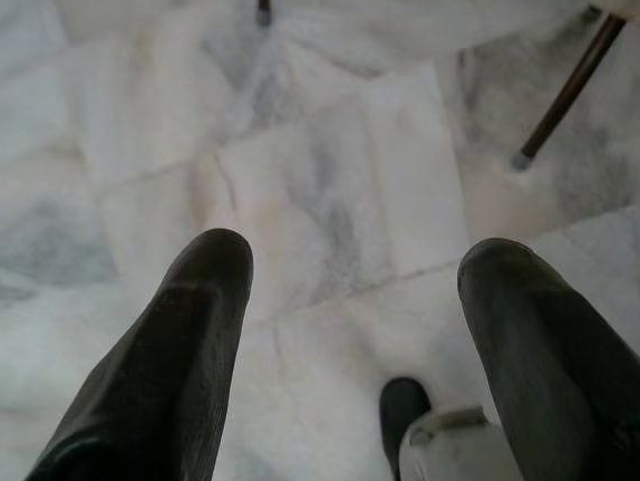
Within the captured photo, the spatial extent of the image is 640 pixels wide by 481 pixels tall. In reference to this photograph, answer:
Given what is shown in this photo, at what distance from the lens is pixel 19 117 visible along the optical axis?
78.2cm

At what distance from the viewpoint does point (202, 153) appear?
2.286 ft

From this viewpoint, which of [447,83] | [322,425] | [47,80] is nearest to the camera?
[322,425]

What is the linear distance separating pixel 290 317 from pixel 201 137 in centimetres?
30.9

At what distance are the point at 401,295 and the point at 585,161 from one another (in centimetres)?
32.9

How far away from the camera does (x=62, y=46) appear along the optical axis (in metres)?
0.81

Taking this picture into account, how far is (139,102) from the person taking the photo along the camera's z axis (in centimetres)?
73.2

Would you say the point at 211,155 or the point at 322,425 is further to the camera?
the point at 211,155

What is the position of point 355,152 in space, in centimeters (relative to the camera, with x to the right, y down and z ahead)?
(5.3, -13.2, 67.1)

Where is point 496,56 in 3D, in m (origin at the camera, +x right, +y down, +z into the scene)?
(0.270, -0.281, 0.680)

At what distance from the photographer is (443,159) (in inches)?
25.87

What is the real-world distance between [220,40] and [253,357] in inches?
19.76

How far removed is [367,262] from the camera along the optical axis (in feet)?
2.11

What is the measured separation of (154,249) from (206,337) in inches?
25.80

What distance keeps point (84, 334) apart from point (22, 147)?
34.2cm

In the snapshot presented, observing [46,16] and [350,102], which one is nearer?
[350,102]

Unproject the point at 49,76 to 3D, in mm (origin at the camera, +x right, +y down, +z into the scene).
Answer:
(-475, -288, 794)

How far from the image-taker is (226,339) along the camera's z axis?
8.0 cm

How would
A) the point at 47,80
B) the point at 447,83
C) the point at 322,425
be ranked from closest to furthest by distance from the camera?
the point at 322,425 → the point at 447,83 → the point at 47,80

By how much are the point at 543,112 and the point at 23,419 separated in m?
0.89

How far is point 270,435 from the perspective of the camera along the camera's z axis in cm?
61.9

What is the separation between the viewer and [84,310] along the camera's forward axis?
67.7cm
